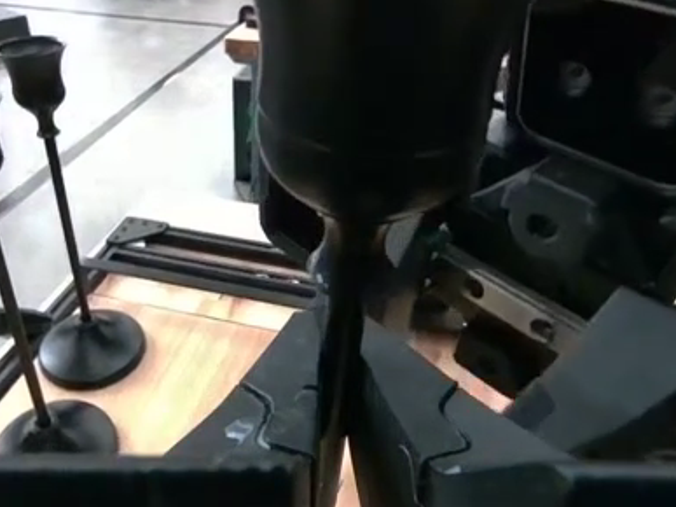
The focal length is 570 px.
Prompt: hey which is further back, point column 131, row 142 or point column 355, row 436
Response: Point column 131, row 142.

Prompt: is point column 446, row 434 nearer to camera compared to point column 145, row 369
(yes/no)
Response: Yes.

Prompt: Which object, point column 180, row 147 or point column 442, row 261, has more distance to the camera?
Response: Point column 180, row 147.

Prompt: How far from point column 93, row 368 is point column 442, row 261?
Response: Approx. 0.269 metres.

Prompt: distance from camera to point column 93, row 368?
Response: Approx. 0.343 metres.

